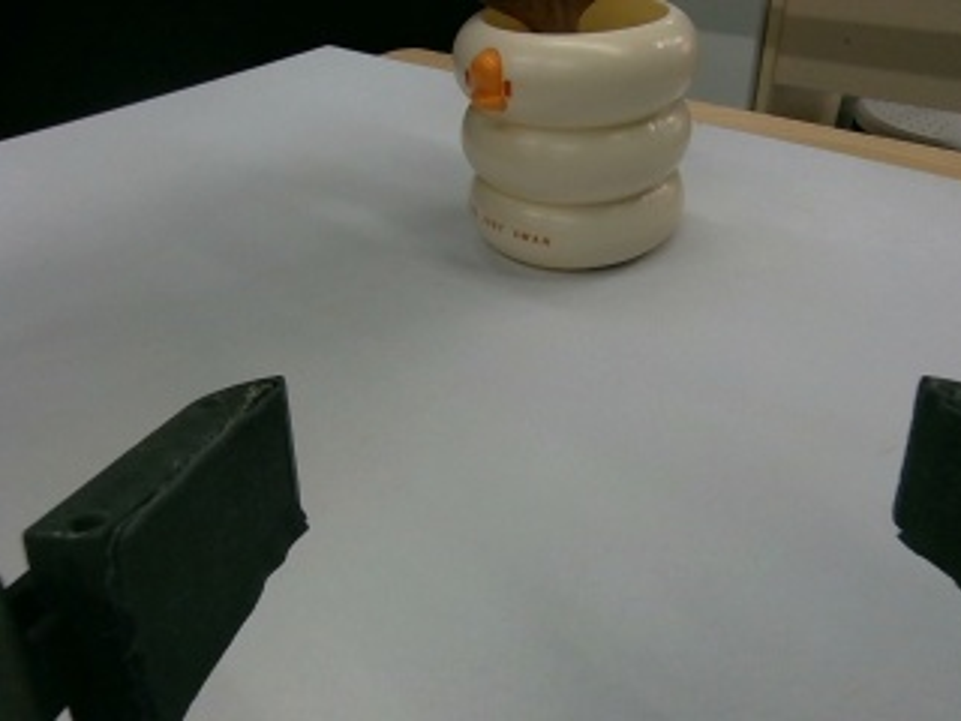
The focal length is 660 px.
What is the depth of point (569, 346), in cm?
25.7
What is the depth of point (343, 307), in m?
0.285
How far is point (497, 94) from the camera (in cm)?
24.7
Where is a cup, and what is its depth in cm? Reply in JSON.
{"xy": [575, 118], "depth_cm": 25.0}
